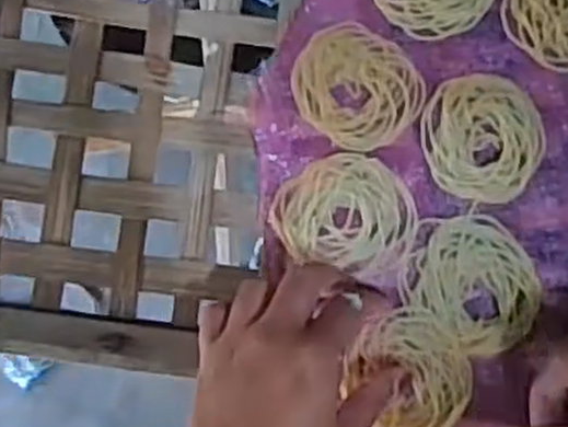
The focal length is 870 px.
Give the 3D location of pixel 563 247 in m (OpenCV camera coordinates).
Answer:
(0.151, 0.018, 0.477)

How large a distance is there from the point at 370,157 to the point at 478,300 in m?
0.10

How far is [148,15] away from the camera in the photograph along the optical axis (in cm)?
50.1

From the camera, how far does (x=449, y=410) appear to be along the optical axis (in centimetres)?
45.7

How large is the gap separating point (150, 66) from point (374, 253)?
0.544 feet

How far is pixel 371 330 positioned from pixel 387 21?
6.85 inches

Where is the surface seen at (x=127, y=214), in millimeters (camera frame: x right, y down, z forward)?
(-87, 0, 488)

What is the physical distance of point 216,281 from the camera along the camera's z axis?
482 millimetres

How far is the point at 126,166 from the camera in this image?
0.49 metres

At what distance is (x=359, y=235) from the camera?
0.48 metres

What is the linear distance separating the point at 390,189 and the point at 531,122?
8.9 cm

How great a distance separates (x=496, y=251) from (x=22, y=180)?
0.871 ft

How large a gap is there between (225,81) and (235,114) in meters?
0.02

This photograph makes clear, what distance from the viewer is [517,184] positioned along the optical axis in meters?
0.48

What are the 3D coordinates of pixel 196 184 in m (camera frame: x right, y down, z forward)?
(-0.049, -0.017, 0.490)

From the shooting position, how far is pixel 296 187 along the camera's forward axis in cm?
48.1

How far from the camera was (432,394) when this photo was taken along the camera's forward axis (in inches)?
18.06

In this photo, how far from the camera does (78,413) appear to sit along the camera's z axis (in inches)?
52.78
